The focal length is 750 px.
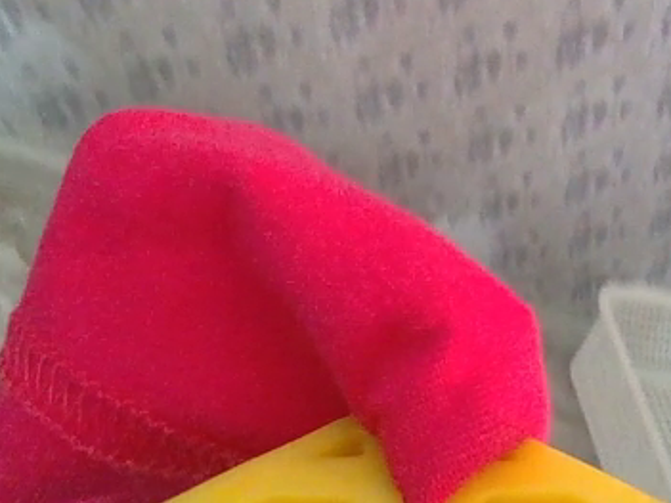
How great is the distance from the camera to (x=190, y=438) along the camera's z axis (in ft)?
0.350

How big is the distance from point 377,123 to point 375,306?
571mm

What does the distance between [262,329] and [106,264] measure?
2.3cm

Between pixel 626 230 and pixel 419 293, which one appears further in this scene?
pixel 626 230

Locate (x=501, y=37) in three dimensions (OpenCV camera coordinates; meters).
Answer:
(0.132, -0.170, 0.575)

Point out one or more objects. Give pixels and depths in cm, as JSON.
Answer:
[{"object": "stitched hem", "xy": [88, 412], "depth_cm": 10.5}]

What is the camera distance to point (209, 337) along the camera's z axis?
105mm

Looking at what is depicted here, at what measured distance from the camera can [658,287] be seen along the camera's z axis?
841 millimetres

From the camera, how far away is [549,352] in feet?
2.602

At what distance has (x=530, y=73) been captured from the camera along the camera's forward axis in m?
0.603

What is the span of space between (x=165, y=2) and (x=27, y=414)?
501mm

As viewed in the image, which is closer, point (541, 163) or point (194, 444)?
point (194, 444)

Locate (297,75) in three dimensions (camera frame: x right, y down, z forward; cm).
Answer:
(-3.1, -14.3, 60.6)

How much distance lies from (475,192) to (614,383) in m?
0.221

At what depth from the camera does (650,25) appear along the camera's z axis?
1.855 ft

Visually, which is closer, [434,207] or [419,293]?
[419,293]

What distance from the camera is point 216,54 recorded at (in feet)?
1.939

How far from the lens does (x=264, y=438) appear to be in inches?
4.15
